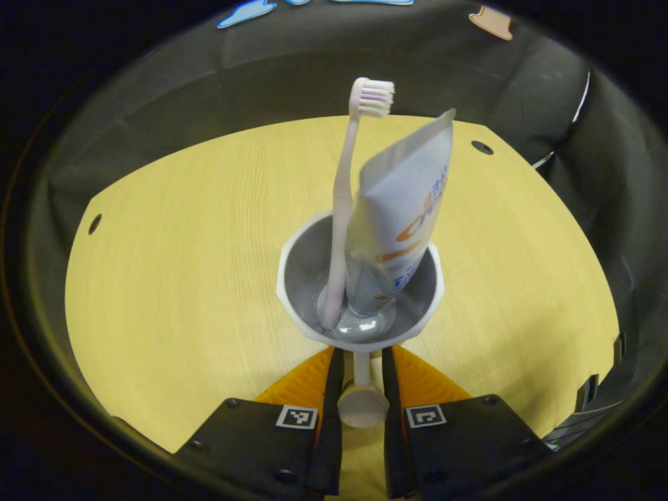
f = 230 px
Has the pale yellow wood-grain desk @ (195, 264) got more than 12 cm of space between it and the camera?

yes

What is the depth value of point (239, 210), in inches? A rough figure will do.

Around 11 in.

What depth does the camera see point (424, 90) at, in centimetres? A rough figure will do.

It's about 40 cm away.

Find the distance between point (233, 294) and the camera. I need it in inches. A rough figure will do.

It's roughly 9 in from the lens.

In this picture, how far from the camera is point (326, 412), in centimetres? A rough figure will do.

Roughly 7 cm.

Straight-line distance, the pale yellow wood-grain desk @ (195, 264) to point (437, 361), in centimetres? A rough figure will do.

Straight line: 30 cm.

